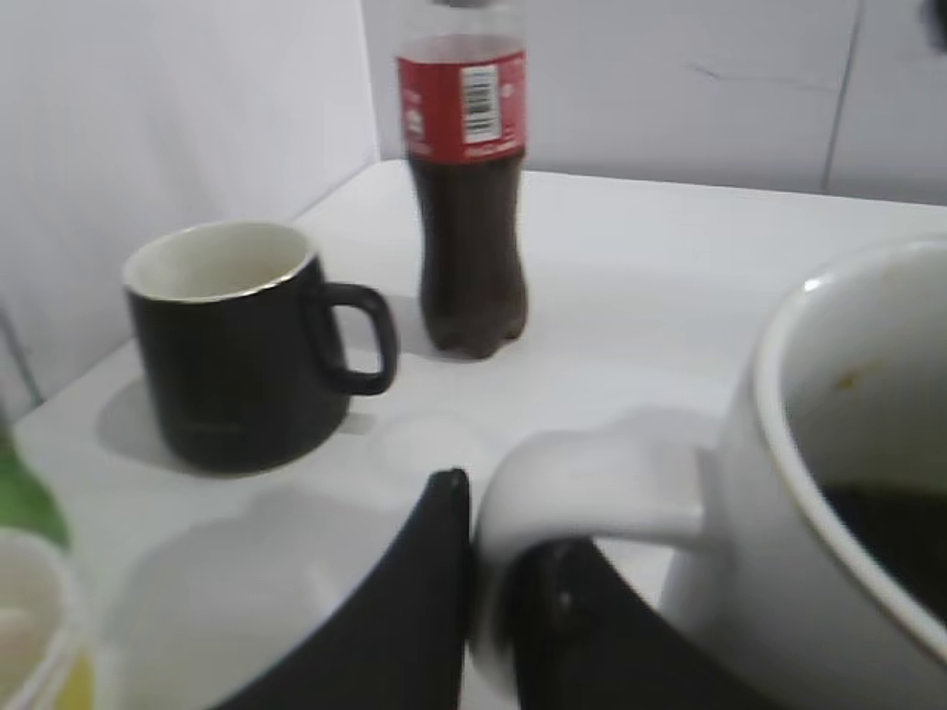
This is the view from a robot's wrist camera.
Would you mind estimating how wide the cup @ 252,380 is? Use m. Return JSON.
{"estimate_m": 0.106}
What's the depth to the cup @ 252,380? Use m. Return JSON.
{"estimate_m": 0.306}
Of the cola bottle @ 462,58 and the white handle, which has the smaller depth? Return JSON.
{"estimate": "white handle"}
